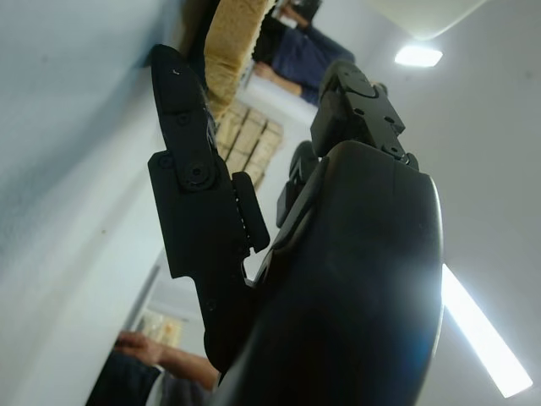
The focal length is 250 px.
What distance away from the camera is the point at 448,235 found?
2.335 m

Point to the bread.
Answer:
(232, 42)

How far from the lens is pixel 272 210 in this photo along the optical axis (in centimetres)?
378.3

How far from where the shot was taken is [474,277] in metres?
1.999

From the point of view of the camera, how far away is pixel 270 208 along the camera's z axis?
3787mm

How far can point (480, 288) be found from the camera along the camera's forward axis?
75.88 inches
